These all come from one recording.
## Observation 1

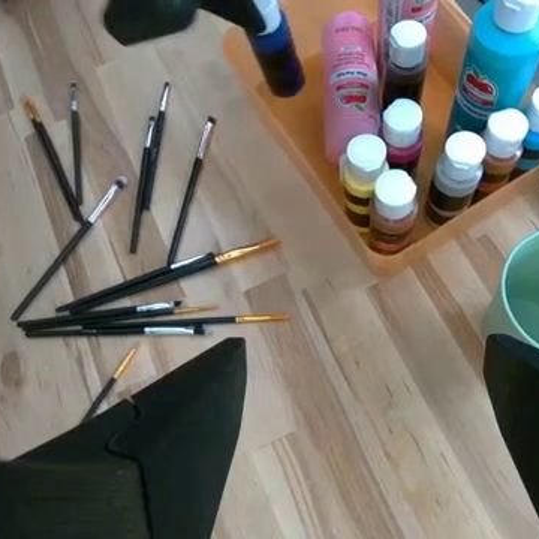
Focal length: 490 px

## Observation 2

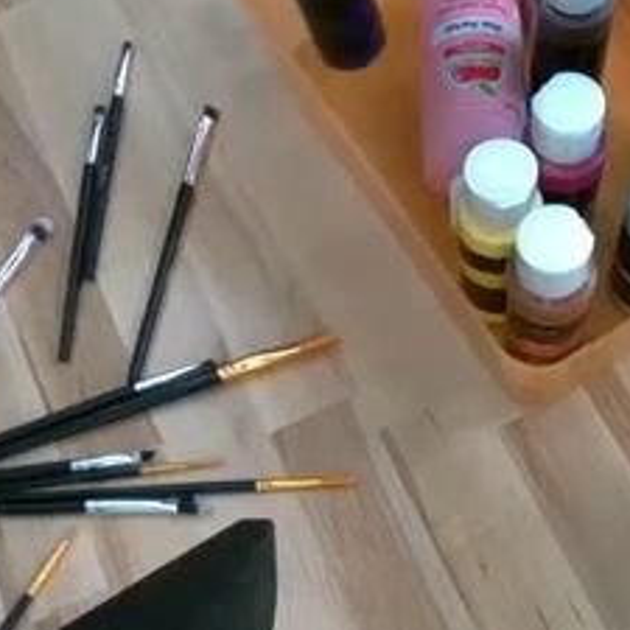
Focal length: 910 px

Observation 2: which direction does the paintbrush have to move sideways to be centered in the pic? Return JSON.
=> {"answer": "right"}
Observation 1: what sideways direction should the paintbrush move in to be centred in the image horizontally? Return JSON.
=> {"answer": "right"}
